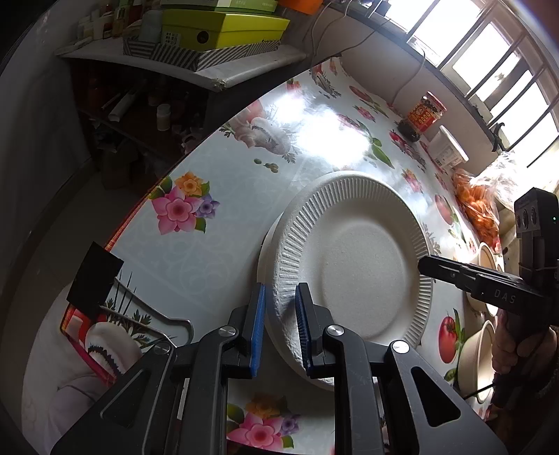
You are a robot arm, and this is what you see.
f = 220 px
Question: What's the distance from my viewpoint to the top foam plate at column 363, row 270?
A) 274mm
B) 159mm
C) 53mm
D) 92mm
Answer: B) 159mm

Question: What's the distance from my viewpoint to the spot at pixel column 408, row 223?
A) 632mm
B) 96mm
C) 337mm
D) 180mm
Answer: D) 180mm

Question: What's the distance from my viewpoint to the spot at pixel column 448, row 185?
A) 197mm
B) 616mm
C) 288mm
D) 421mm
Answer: D) 421mm

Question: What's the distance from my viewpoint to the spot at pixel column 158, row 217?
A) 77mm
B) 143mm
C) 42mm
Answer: B) 143mm

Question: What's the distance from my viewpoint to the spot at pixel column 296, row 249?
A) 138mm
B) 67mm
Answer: A) 138mm

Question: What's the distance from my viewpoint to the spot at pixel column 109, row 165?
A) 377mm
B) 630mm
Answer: B) 630mm

